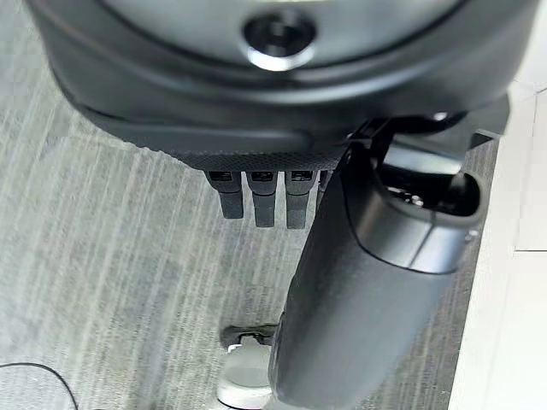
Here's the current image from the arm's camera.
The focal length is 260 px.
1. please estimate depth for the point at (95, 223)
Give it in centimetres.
57.0
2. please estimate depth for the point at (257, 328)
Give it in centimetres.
60.6
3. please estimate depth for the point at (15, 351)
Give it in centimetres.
53.8
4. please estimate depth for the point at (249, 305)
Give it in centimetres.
60.6
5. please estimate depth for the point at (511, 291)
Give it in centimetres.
57.7
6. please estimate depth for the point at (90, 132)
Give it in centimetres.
57.4
